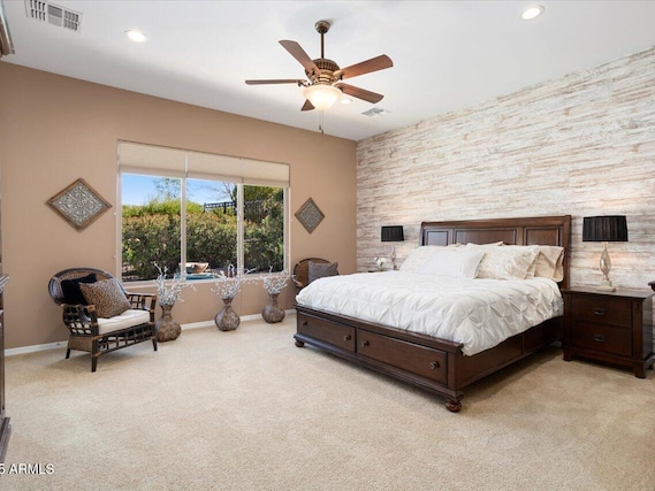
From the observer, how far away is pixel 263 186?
235 inches

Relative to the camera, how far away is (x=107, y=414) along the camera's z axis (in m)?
2.67

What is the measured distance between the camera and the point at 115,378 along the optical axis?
3.35 meters

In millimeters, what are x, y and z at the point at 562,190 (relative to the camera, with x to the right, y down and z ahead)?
(2773, -651, 4216)

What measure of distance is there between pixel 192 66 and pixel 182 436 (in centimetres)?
364

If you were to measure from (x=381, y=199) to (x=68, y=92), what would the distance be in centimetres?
465

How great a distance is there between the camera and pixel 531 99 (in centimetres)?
447

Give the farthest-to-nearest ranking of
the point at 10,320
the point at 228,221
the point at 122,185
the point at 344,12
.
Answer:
the point at 228,221, the point at 122,185, the point at 10,320, the point at 344,12

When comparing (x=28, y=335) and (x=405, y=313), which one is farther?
(x=28, y=335)

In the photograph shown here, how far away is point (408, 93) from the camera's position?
187 inches

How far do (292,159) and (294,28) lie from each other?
295cm

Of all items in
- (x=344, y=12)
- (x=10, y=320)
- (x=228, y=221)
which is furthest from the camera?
(x=228, y=221)

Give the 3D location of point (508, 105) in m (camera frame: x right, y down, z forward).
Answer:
(2.37, -1.84, 4.71)

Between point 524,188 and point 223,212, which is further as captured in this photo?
point 223,212

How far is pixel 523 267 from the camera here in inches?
158

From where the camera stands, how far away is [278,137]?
6.04m

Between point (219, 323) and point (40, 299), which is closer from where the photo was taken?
point (40, 299)

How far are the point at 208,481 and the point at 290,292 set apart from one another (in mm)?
4304

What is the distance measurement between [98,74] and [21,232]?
1.97m

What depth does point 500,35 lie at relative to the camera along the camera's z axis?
133 inches

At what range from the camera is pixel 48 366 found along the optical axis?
12.1 feet

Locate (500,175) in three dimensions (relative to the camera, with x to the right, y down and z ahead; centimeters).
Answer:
(232, -94, 482)

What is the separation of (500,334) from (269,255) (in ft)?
13.2
